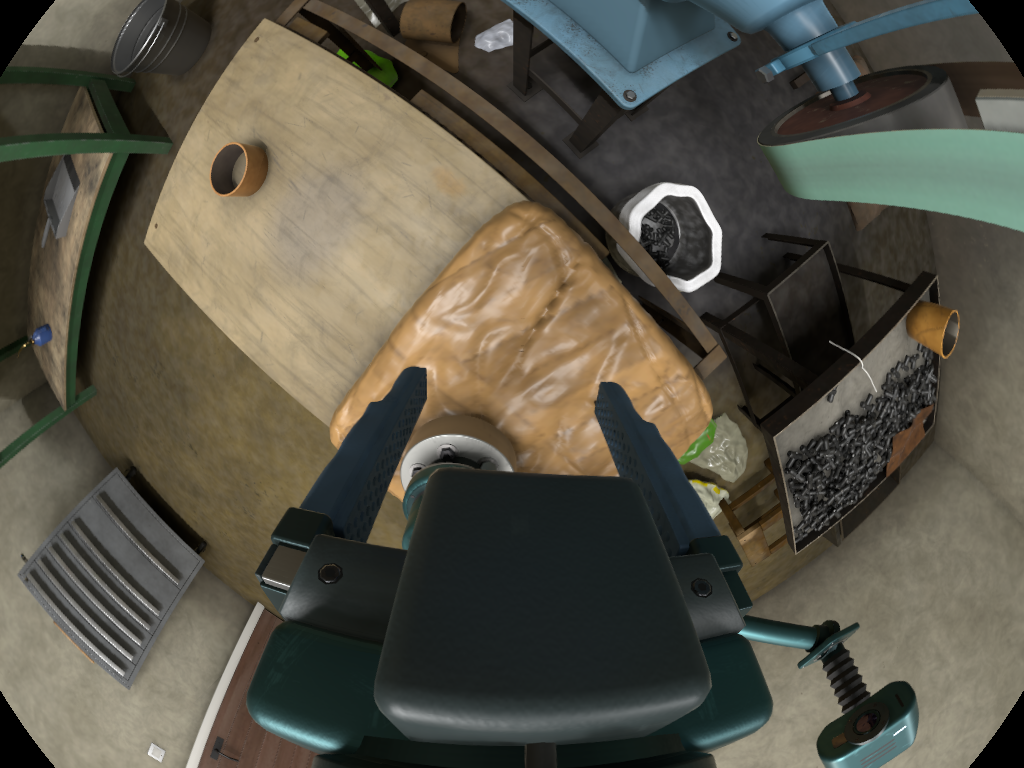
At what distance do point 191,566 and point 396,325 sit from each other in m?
1.86

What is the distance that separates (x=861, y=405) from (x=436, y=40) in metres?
1.11

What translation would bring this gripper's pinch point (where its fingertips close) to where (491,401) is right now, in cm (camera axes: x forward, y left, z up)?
(27.3, 2.6, -1.9)

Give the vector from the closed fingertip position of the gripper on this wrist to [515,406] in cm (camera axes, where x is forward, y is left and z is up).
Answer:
(27.0, -0.4, -2.5)

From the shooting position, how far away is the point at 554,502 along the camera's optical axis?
44 millimetres

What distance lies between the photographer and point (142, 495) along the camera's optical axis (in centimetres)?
121.5

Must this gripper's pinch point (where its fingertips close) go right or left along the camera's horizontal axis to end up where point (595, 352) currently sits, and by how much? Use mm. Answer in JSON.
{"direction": "right", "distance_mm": 96}

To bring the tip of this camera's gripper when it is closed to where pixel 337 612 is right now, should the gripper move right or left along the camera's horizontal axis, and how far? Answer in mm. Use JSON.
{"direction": "left", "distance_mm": 28}

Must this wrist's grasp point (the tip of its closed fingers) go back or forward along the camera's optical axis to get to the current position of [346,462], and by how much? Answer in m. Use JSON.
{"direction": "back", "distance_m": 0.075}

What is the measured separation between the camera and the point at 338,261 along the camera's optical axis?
40.8 centimetres

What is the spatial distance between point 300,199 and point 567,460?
0.50 m

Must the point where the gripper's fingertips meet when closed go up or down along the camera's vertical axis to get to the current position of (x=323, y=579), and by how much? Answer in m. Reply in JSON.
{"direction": "down", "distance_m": 0.030}

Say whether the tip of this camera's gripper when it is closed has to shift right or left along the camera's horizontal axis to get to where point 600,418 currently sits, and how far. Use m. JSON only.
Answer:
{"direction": "right", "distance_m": 0.040}

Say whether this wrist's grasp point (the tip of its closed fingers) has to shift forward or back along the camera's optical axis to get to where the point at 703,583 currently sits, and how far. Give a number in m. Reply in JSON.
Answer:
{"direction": "back", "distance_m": 0.115}

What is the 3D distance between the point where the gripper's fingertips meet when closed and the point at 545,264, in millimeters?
237

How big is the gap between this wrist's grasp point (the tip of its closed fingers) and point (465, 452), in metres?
0.26

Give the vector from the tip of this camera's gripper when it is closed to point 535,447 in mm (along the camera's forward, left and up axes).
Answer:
(300, -31, -81)

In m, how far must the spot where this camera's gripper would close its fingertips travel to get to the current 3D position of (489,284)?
0.23

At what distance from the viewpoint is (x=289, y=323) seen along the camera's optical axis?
1.444 ft

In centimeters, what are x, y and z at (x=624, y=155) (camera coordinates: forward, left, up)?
(68.0, -25.7, 52.2)
